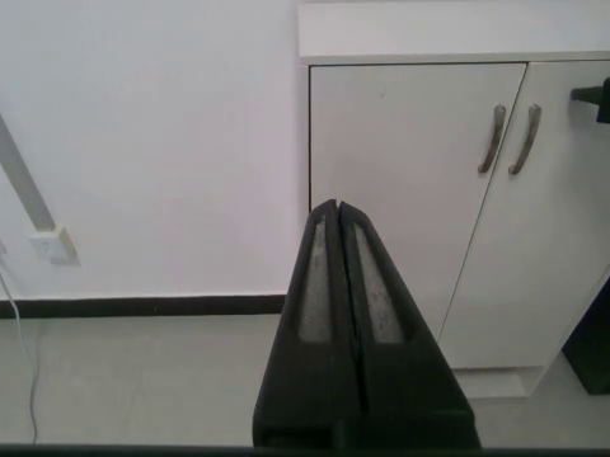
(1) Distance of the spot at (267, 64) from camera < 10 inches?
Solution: No
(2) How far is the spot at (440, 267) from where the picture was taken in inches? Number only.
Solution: 25.4
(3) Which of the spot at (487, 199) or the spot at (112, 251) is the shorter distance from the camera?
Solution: spot at (487, 199)
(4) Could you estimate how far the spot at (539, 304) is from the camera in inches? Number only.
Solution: 27.9
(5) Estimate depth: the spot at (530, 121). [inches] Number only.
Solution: 19.2
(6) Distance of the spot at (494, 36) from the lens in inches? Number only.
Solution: 18.5
